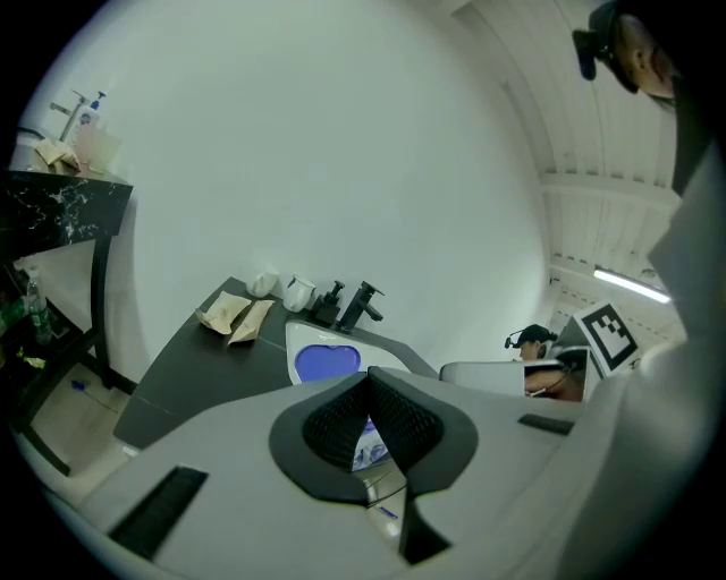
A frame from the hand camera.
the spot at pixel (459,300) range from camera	867 millimeters.
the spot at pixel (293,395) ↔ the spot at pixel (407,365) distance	622 millimeters.
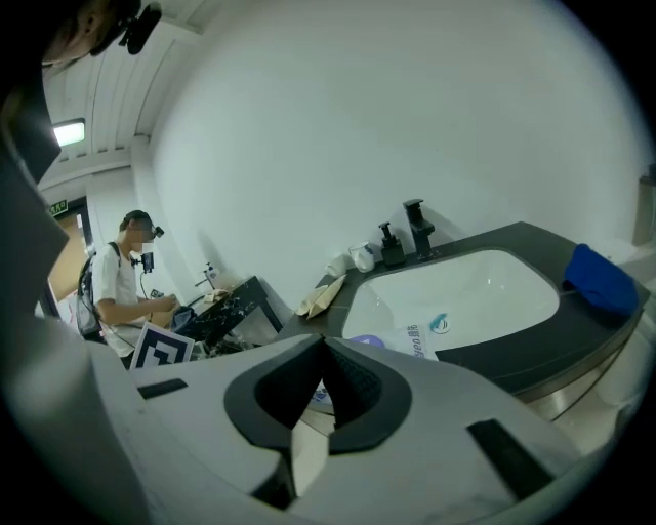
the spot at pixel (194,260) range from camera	1084 millimeters.
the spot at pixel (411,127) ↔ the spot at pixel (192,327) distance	1047 millimeters.
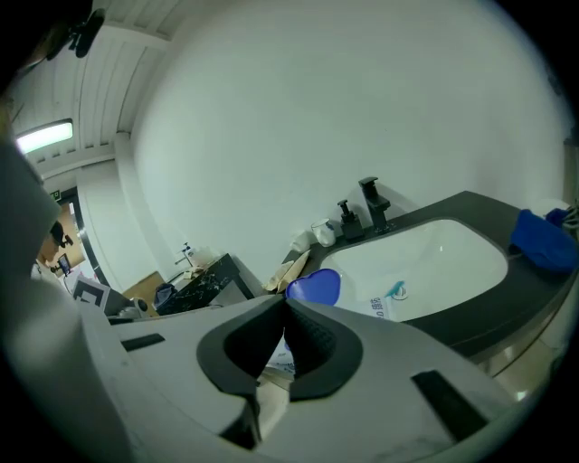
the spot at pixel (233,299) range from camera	929 millimeters.
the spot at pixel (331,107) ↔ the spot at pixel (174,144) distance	990 millimeters.
